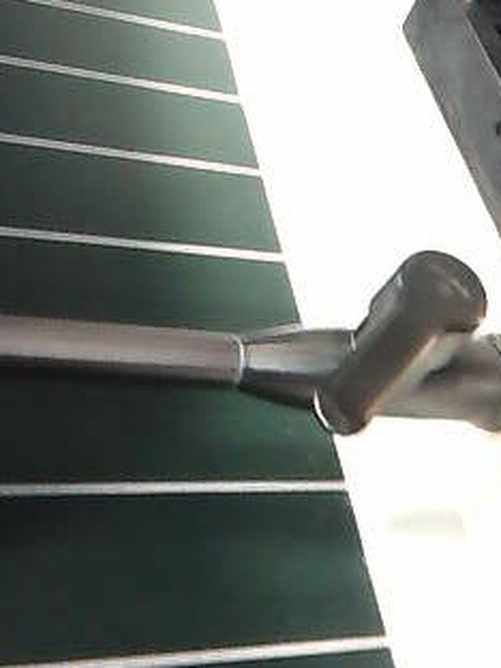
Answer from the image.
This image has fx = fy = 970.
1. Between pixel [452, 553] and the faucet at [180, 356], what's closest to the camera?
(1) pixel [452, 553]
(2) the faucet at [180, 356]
(2)
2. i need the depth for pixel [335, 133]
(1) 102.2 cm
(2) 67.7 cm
(2)
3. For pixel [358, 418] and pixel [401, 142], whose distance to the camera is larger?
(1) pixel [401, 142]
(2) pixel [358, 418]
(1)
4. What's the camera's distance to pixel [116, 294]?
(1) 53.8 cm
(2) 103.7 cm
(1)
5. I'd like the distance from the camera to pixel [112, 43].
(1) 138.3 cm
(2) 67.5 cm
(2)
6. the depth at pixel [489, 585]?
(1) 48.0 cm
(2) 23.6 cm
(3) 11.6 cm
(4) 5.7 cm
(1)
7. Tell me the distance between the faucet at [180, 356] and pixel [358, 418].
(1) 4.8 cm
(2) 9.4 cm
(2)
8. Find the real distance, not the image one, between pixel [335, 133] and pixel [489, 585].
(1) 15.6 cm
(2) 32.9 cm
(2)
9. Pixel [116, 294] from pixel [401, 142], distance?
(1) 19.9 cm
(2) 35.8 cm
(1)
